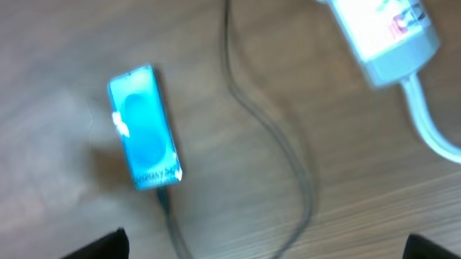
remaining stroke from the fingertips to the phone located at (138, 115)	26.4 cm
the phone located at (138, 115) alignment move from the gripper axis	left: 16.1 cm, down: 4.7 cm
